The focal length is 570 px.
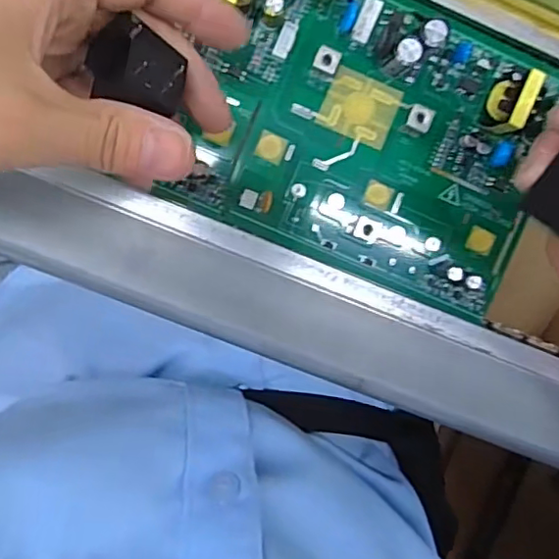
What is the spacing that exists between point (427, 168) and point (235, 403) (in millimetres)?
137

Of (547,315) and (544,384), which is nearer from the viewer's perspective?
(544,384)

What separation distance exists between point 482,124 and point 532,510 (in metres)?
0.428

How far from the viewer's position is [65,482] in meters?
0.203

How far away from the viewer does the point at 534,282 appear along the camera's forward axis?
1.269 feet

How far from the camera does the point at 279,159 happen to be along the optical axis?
0.252 meters

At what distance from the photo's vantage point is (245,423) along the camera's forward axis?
10.03 inches

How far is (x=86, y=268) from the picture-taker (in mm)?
239

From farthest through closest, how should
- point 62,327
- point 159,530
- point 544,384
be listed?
point 62,327
point 544,384
point 159,530

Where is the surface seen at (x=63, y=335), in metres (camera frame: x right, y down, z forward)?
(-0.131, 0.033, 0.347)

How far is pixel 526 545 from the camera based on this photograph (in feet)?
1.792

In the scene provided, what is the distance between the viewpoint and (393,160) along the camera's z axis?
25.7 centimetres

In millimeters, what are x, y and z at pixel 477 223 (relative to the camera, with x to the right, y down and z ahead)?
(91, -27, 267)

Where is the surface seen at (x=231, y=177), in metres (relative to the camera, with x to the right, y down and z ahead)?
(-0.021, -0.046, 0.251)

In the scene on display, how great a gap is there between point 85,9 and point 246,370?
9.10 inches

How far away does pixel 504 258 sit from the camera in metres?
0.269

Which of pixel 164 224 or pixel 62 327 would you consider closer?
pixel 164 224

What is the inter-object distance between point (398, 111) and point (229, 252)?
9.9cm

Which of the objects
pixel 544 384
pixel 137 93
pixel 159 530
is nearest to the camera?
pixel 137 93

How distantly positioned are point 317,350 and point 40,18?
0.169 m

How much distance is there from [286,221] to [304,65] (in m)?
0.070

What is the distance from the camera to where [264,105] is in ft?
0.813

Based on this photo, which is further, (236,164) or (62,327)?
(62,327)
